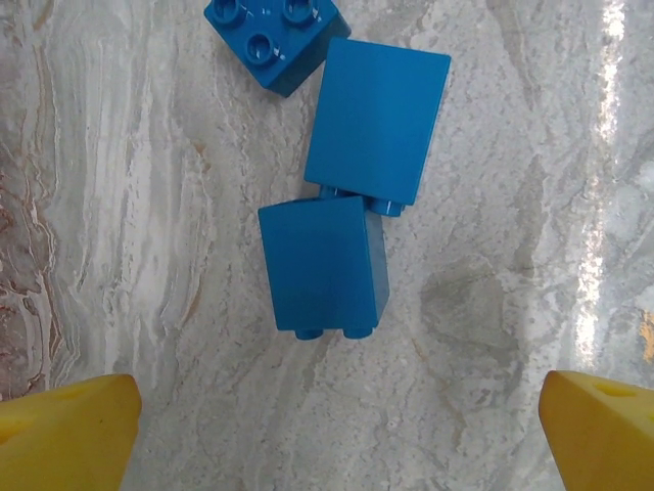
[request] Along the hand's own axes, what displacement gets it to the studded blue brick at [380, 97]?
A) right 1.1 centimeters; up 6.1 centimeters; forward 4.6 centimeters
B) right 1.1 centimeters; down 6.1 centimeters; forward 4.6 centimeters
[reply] A
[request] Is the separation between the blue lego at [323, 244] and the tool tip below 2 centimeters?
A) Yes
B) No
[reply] B
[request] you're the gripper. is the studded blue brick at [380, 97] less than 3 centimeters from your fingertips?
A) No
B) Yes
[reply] A
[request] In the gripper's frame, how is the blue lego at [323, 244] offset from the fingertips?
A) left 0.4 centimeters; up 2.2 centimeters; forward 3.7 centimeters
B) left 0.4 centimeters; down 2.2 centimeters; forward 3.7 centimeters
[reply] A
